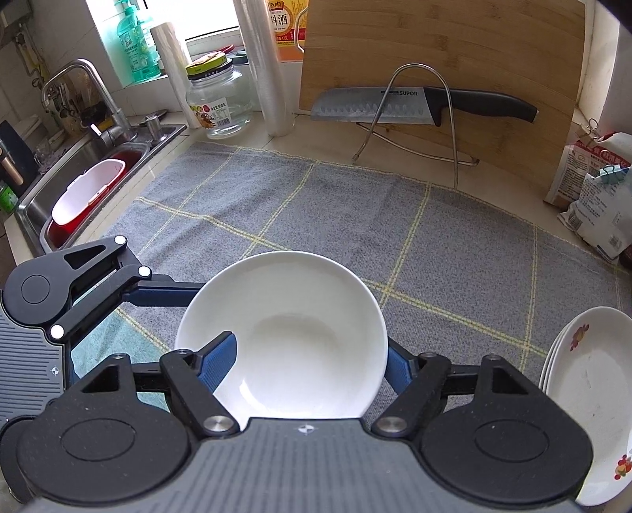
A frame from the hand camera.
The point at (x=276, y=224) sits 333 mm from the camera.
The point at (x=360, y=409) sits 115 mm from the camera.
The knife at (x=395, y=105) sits 298 mm from the camera.
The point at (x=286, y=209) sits 345 mm from the camera.
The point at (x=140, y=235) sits 368 mm from the camera.
